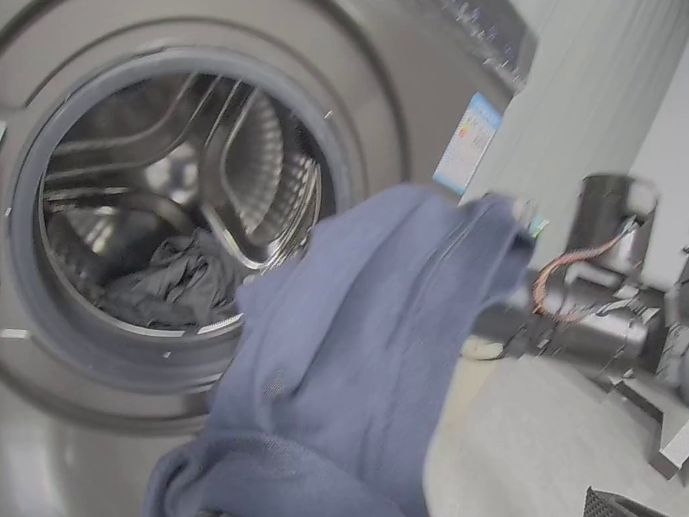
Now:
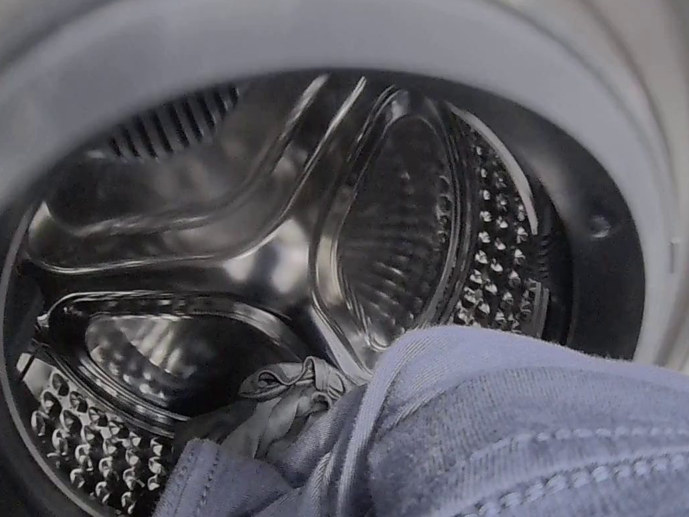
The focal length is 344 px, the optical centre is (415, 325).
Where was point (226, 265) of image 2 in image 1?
[146, 171]
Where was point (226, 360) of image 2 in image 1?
[146, 244]
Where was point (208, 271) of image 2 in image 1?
[134, 174]
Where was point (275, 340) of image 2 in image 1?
[177, 226]
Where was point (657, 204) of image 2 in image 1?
[299, 100]
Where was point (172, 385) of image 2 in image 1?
[105, 264]
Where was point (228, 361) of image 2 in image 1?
[145, 243]
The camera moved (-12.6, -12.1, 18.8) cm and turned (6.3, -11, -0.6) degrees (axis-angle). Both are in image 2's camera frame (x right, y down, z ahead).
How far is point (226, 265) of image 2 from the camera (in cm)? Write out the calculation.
Same point in image 1: (146, 171)
Lens distortion: too large to triangulate
Depth by eye ≈ 30.5 cm
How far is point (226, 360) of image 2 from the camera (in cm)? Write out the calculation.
Same point in image 1: (146, 244)
Lens distortion: too large to triangulate
Depth by eye ≈ 35.5 cm
